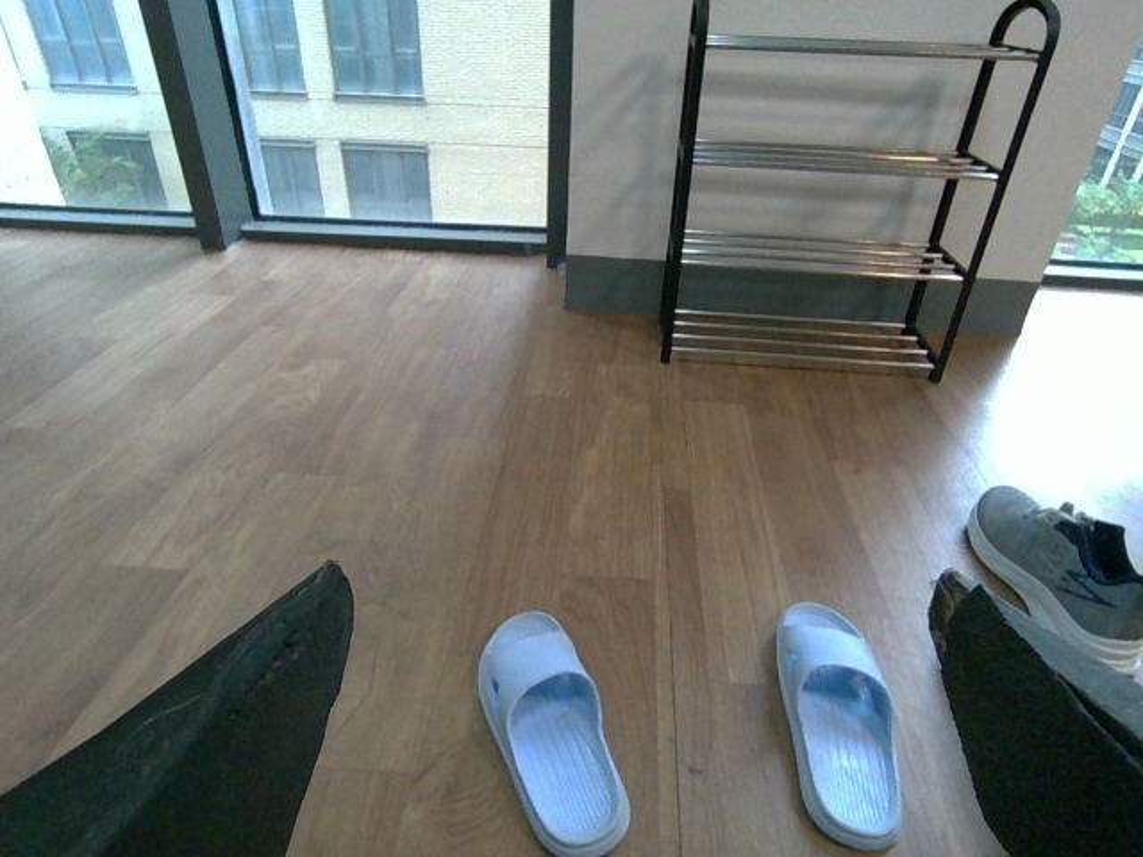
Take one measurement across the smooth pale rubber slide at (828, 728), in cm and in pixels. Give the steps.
Actual size: about 9.1 cm
Edges: (792, 736), (891, 716)
Size in the image = sqrt((891 - 792)^2 + (736 - 716)^2) = 101 px
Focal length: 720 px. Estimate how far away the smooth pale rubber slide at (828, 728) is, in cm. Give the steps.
Distance from the camera = focal length * actual size / size in the image = 720 * 9.1 / 101 = 64.9 cm
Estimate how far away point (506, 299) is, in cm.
149.6
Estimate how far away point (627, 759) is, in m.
0.624
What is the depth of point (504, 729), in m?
0.596
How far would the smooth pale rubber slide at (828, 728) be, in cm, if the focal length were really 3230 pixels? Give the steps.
Distance from the camera = focal length * actual size / size in the image = 3230 * 9.1 / 101 = 291.0 cm
